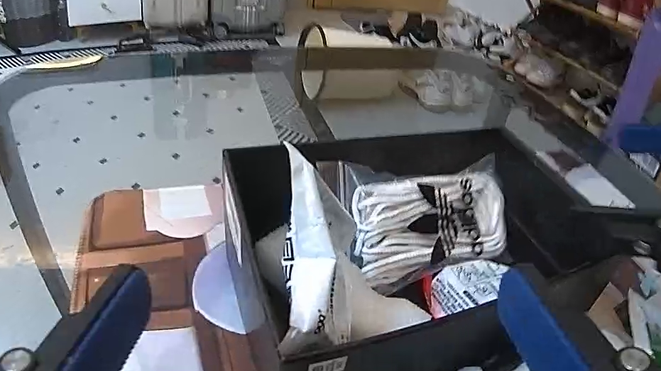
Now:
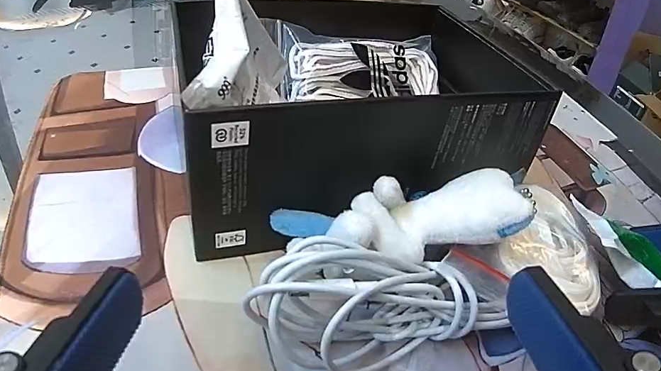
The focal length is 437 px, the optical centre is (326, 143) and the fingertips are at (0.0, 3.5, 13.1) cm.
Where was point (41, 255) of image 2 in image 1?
out of view
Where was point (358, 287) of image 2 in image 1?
out of view
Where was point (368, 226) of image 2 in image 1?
out of view
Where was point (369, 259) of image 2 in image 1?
out of view
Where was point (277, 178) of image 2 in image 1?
out of view
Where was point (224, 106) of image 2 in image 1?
[321, 344]
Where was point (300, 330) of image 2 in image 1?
out of view
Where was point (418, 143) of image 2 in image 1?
[494, 326]
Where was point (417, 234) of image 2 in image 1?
out of view
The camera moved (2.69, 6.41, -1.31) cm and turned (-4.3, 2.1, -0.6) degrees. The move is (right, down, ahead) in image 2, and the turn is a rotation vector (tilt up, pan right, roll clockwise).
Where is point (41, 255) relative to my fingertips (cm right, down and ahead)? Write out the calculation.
Same point in image 1: out of view, so can't triangulate
Depth ~ 15.9 cm
Right of the camera ~ -12.6 cm
Down from the camera ~ 5.0 cm
From the fingertips = (right, down, depth) - fingertips = (-12.6, 5.0, 15.9) - (0.0, 3.5, 13.1) = (-12.6, 1.5, 2.8) cm
Between the fingers? no
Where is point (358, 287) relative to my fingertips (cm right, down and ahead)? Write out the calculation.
Same point in image 1: out of view, so can't triangulate
Depth ~ 13.3 cm
Right of the camera = (x - centre x) * depth / focal length = (358 - 326) * 13.3 / 437 = 1.0 cm
Down from the camera = (y - centre y) * depth / focal length = (287 - 143) * 13.3 / 437 = 4.4 cm
From the fingertips = (right, down, depth) - fingertips = (1.0, 4.4, 13.3) - (0.0, 3.5, 13.1) = (1.0, 0.9, 0.2) cm
Between the fingers? maybe
